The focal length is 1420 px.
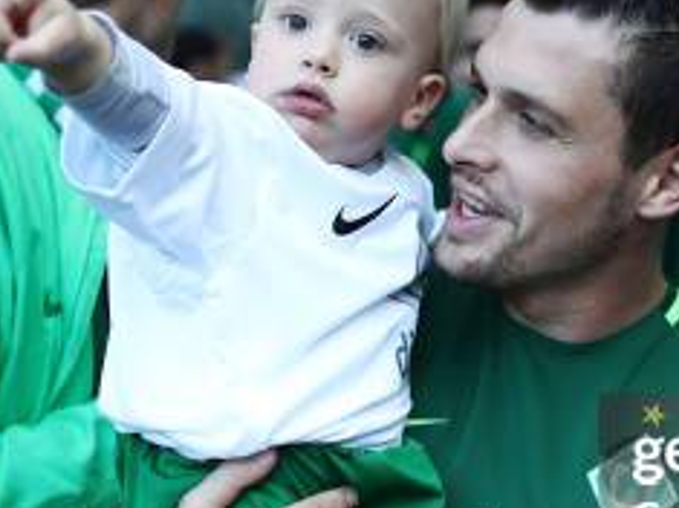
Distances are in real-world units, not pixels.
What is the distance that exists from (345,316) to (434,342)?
0.22m

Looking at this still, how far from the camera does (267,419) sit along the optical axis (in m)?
1.54

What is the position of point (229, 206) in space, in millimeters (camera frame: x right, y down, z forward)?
(-114, -50, 1496)

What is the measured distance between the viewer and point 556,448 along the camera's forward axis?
160 cm

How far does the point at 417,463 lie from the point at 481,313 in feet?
0.81

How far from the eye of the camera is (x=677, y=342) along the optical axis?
5.42 ft

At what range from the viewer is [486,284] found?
1.66 meters

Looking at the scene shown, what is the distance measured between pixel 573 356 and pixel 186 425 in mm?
462

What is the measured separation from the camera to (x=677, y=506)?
154 cm

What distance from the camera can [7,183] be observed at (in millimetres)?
1845

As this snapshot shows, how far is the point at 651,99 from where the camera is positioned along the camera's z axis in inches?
65.3

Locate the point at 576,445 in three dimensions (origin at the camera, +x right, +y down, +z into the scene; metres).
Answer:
(0.27, 0.22, 1.60)

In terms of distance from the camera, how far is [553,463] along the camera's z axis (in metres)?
1.60

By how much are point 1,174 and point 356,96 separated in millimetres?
468

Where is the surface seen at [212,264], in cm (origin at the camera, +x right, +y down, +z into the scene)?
(-13, 1, 152)

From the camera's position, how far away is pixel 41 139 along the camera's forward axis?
1.91m

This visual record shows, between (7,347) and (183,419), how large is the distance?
42cm

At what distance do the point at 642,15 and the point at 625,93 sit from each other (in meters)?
0.09
